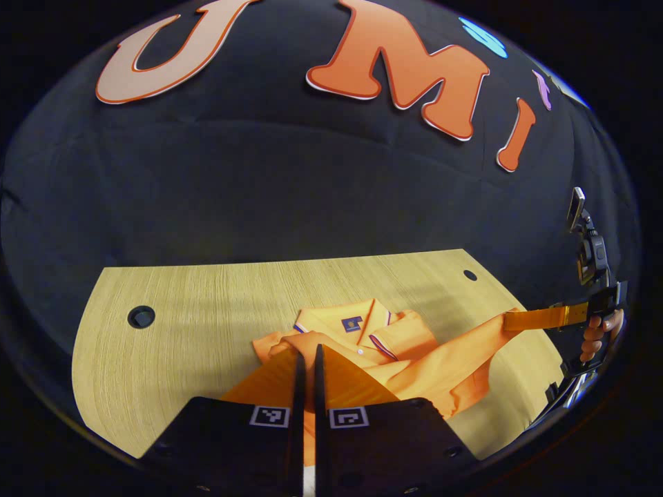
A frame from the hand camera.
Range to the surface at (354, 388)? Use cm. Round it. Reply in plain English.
The camera sees the surface at (354, 388) at a depth of 8 cm.
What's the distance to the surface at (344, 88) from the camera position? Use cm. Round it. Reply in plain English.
The distance between the lens and the surface at (344, 88) is 24 cm.
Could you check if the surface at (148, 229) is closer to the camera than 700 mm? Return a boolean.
True
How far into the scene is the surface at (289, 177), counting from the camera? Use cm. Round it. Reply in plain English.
From the lens, the surface at (289, 177) is about 34 cm away.
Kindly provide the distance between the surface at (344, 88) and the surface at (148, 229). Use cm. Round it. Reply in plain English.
Between the surface at (344, 88) and the surface at (148, 229), the distance is 42 cm.
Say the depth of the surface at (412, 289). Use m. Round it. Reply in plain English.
Along the camera's viewing axis, the surface at (412, 289) is 0.49 m out.
